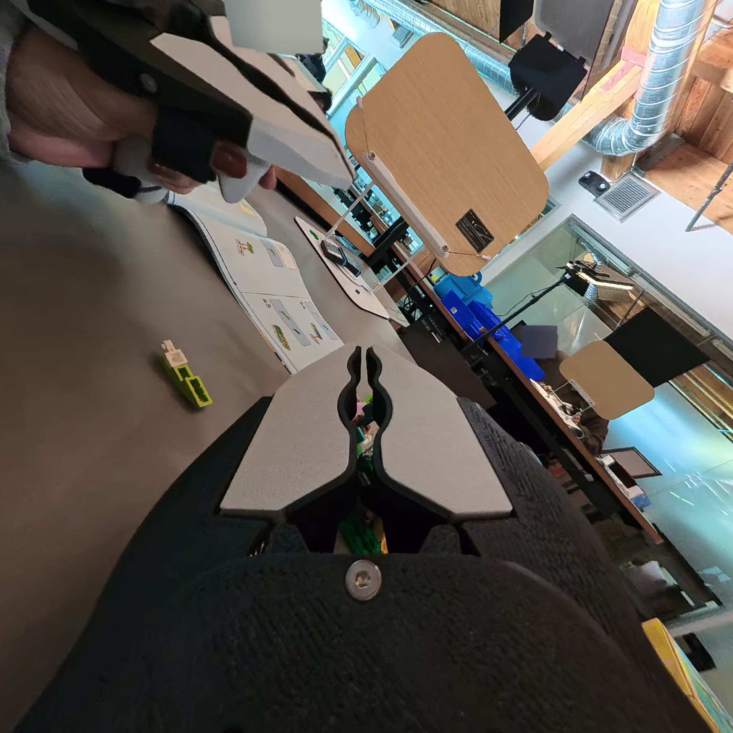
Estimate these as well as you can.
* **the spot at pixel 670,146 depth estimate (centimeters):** 313.1
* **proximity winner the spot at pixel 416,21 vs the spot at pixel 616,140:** spot at pixel 616,140
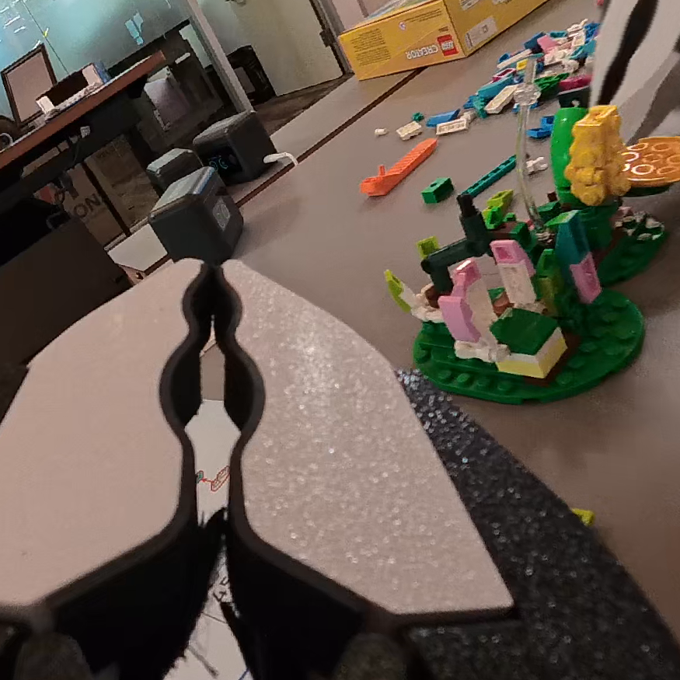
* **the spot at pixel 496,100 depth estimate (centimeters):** 46.7
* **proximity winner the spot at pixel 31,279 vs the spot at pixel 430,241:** spot at pixel 430,241
